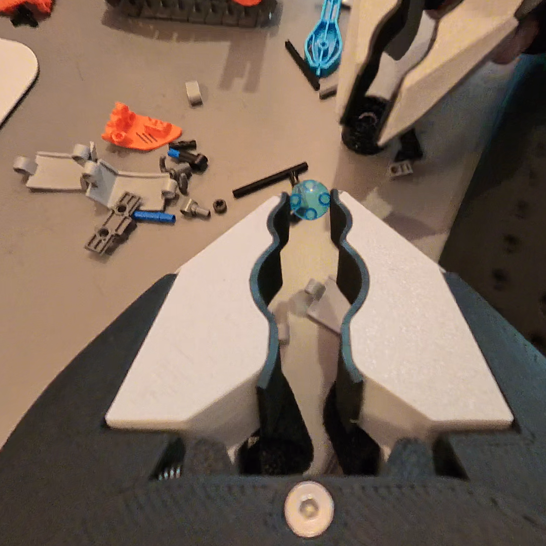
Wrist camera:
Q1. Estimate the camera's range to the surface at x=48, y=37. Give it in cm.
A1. Roughly 27.9 centimetres from the viewpoint.

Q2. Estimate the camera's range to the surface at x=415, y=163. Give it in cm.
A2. Roughly 22.5 centimetres from the viewpoint.

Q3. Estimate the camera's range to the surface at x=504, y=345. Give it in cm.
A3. Roughly 7.3 centimetres from the viewpoint.

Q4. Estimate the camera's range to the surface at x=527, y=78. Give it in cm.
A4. Roughly 21.7 centimetres from the viewpoint.

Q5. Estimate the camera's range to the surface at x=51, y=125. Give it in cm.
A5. Roughly 25.3 centimetres from the viewpoint.

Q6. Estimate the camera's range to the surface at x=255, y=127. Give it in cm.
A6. Roughly 24.3 centimetres from the viewpoint.

